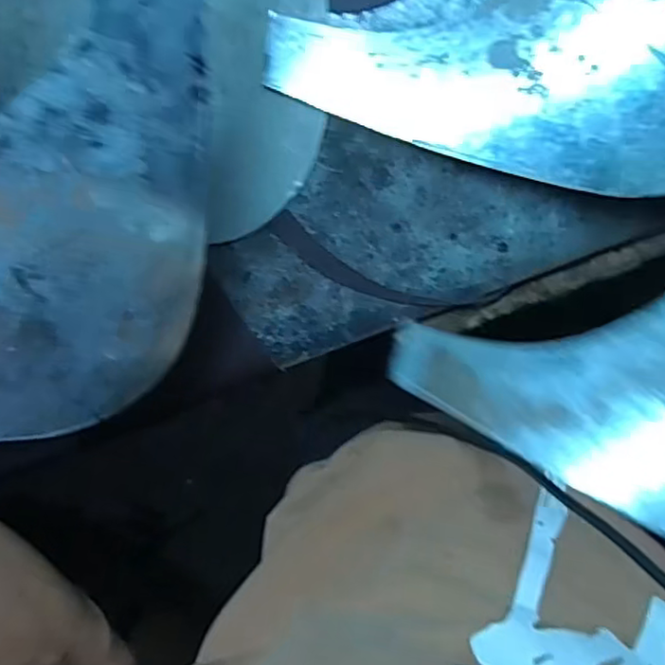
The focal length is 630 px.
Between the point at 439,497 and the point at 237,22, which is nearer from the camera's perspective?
the point at 439,497

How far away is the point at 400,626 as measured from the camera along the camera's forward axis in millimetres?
273

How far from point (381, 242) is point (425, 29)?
15.1cm

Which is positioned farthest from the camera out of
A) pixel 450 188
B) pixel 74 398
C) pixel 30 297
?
pixel 450 188

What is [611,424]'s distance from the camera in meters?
0.37

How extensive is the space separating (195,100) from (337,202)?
142mm

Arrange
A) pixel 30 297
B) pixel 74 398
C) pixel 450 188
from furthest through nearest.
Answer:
pixel 450 188
pixel 74 398
pixel 30 297

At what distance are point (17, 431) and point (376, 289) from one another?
0.828 ft

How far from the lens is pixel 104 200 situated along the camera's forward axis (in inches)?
13.52

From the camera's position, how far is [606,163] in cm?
40.2

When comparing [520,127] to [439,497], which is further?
[520,127]

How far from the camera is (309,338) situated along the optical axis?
18.57 inches

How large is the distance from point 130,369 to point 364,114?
236 mm

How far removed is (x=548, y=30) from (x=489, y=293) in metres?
0.18

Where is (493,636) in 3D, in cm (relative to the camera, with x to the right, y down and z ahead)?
(6.7, 12.5, 26.8)

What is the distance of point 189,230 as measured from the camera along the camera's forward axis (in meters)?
0.38

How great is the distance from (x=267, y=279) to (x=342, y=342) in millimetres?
73

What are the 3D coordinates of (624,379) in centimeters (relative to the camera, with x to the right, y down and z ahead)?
(17.7, 2.6, 37.9)

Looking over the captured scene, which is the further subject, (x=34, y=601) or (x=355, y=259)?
(x=355, y=259)

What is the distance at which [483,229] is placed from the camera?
44.7 cm

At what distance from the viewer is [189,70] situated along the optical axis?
1.092 feet

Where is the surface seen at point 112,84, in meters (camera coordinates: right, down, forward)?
(-0.113, -0.129, 0.317)

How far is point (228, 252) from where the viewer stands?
1.510 feet
